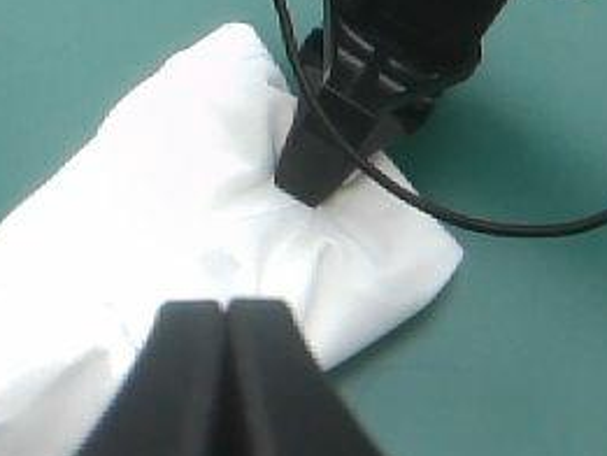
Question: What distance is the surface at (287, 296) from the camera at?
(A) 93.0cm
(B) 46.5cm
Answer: (B)

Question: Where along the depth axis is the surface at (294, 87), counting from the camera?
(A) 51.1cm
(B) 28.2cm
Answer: (A)

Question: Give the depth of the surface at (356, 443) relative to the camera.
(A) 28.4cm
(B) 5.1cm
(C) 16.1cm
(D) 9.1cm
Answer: (D)

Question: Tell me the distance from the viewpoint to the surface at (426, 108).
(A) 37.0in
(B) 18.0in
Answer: (B)

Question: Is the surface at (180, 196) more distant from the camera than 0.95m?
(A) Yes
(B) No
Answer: (B)

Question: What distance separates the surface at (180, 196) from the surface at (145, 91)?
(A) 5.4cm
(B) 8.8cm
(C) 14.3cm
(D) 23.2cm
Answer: (A)

